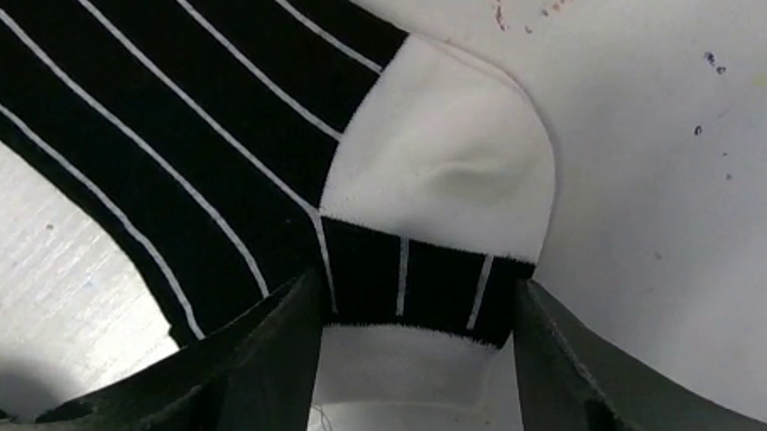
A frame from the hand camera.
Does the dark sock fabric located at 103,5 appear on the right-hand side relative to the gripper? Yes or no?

no

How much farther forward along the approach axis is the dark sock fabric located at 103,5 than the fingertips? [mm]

approximately 49 millimeters

